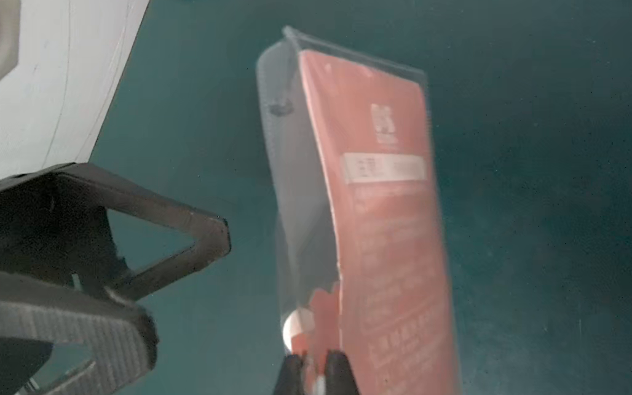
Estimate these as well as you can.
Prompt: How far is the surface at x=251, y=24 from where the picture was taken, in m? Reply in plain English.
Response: The surface at x=251, y=24 is at a depth of 0.465 metres.

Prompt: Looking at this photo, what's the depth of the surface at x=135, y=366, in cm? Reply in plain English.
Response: The surface at x=135, y=366 sits 10.9 centimetres from the camera.

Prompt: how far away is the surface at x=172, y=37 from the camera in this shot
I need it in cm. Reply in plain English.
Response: The estimated depth of the surface at x=172, y=37 from the camera is 58.6 centimetres.

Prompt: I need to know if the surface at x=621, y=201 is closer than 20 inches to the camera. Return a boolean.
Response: True

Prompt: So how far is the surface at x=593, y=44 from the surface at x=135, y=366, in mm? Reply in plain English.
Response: The actual distance between the surface at x=593, y=44 and the surface at x=135, y=366 is close to 275 millimetres.

